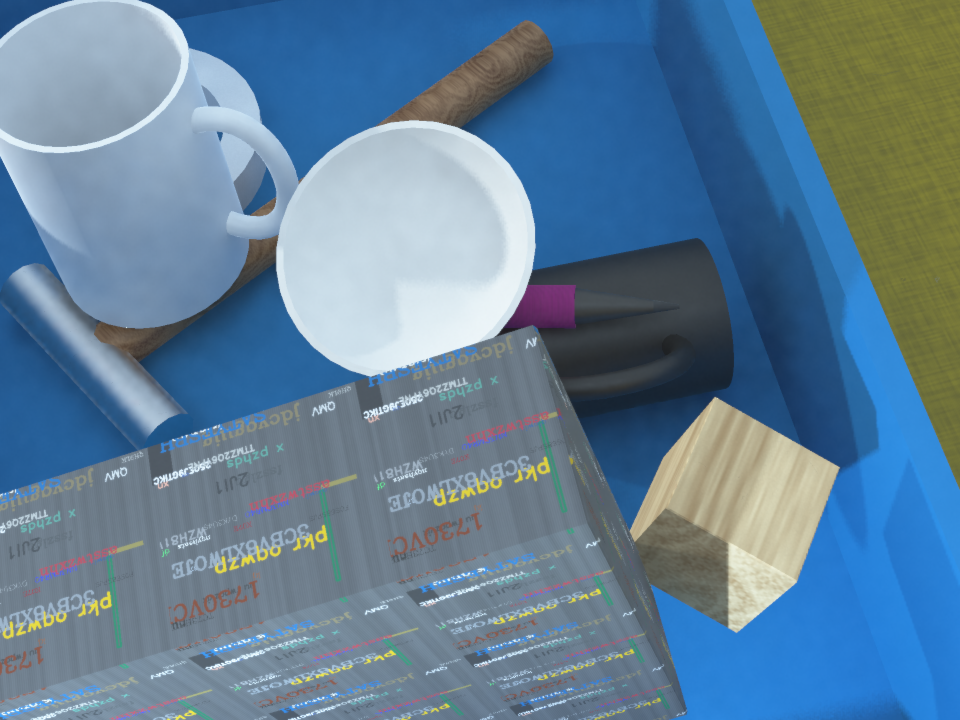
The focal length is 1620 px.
### Tell me the distance from the viewpoint to the mug at <141, 186>.
Approx. 64.3 cm.

### Could you check which is nearer to the camera, the block at <731, 515> or the bowl at <405, 246>?
The block.

### What distance is there between the mug at <141, 186> and the block at <731, 515>?
Approx. 26.8 cm.

### Depth of the point at <157, 198> from the viewer?
Approx. 65.2 cm.

### Depth of the point at <789, 131> from the viewer?
Approx. 64.8 cm.

### Please tell me whether the point at <731, 662> or the point at <260, 714> is farther from the camera.
The point at <731, 662>.

### Find the distance between the point at <401, 236> and the camera.
Approx. 65.3 cm.

